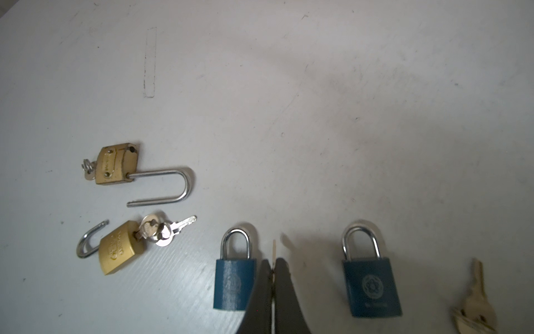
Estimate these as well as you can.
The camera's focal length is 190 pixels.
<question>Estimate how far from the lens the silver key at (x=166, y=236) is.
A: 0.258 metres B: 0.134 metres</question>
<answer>B</answer>
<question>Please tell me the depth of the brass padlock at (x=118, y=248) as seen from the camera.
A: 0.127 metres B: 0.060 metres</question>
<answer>A</answer>
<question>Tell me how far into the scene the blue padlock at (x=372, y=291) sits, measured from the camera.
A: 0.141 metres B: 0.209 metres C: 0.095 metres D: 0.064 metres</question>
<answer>C</answer>
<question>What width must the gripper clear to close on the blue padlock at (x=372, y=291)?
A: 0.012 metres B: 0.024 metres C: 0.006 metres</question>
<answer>B</answer>
